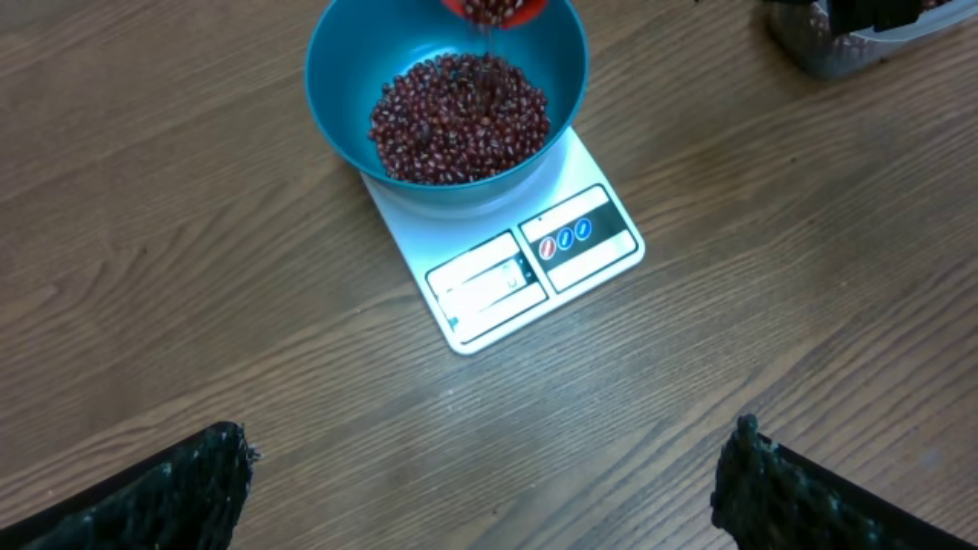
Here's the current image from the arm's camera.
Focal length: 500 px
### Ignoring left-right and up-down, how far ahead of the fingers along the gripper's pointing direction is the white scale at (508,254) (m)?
0.245m

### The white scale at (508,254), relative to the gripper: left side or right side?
right

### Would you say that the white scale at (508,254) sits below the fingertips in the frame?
no

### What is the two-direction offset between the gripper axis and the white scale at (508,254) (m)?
right: 0.012m, down: 0.066m

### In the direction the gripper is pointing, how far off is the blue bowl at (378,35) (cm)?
30.5cm

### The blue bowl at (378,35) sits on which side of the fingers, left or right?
left

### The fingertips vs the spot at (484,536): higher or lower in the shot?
higher

